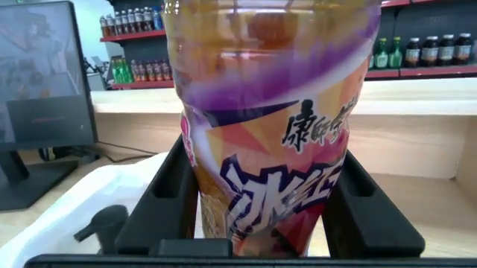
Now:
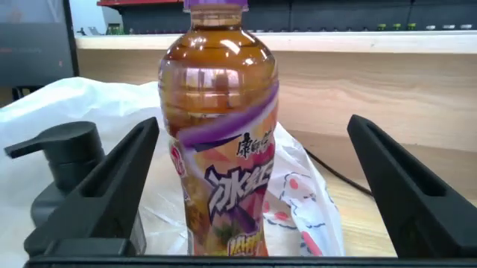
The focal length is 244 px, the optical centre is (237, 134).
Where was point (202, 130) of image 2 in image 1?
moved
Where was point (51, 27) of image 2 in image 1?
[74, 99]
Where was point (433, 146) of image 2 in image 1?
[399, 174]
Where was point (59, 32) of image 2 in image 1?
[80, 102]
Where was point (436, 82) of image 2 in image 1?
[393, 123]
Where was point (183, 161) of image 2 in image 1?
moved
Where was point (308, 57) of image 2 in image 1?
hidden
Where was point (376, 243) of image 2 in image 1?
out of view
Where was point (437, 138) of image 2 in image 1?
[402, 168]
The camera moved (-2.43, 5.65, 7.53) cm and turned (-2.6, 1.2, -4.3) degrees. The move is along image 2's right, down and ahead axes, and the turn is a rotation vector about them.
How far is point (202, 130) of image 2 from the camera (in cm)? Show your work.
Same point in image 1: it moved, so can't triangulate
Depth ≈ 9.6 cm
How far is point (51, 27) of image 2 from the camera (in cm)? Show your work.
Same point in image 1: (74, 99)
Lens distortion: small
Corrected for the turn = (74, 99) rotated by (2.6, -1.2, 4.3) degrees = (69, 74)
Parallax in y = 74 − 27 = 47 px
Pixels from centre = 74 − 134 = -60 px
Depth = (focal length × move down − pixels from centre × move ahead) ÷ parallax = (244 × 5.65 − (-60) × 7.53) ÷ 47 = (1378.6 − (-451.8)) ÷ 47 = 1830.4 ÷ 47 = 38.9 cm
